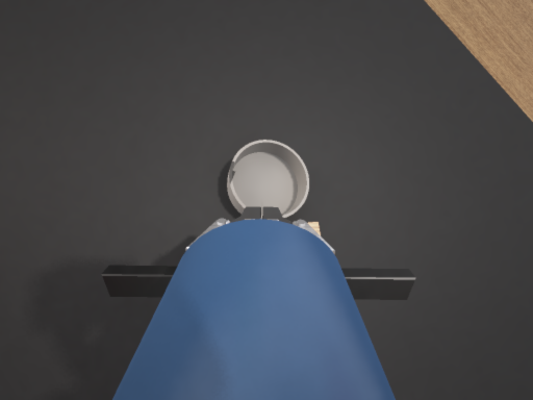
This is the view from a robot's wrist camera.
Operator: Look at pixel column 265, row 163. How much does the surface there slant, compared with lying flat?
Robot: 0°
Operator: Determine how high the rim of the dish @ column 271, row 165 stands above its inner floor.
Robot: 1.7 cm
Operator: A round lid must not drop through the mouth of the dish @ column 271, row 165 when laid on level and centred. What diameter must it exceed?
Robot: 5.7 cm
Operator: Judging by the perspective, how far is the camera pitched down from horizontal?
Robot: 70°
